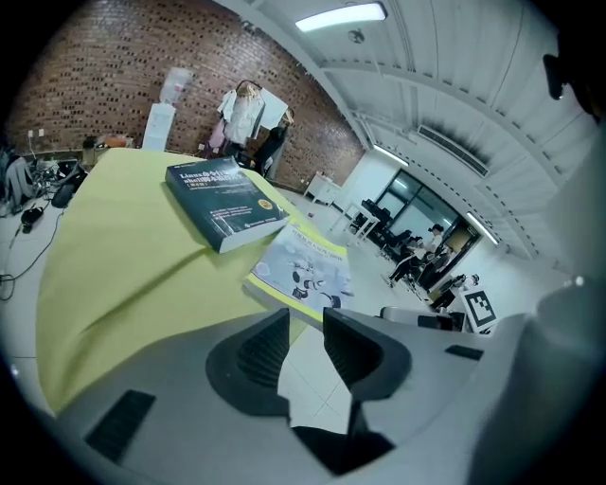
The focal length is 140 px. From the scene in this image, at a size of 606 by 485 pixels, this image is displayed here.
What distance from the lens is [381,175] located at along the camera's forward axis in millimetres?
4355

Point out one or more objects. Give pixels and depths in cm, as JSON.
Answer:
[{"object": "tiled floor", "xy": [311, 366], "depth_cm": 82.6}]

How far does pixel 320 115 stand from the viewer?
259.0cm

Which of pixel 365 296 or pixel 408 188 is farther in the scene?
pixel 408 188

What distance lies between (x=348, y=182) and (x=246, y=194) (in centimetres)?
532.8

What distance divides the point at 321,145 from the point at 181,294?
404.7cm

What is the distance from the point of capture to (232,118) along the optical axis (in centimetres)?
146.9

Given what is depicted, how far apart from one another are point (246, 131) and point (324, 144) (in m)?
2.372

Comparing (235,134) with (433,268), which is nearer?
(235,134)

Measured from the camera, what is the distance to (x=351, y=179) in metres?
4.844

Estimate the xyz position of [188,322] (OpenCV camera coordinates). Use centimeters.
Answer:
(-12.0, 8.4, 11.2)

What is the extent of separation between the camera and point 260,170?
1.767m

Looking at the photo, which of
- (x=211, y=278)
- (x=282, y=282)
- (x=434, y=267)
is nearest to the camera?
(x=211, y=278)

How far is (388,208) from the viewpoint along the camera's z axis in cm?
447.5

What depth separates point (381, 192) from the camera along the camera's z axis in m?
4.423

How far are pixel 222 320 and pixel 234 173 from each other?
335mm

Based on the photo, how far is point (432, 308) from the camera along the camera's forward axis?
2915 mm

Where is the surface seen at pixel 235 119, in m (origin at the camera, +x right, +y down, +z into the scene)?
(-0.939, -1.632, 1.474)
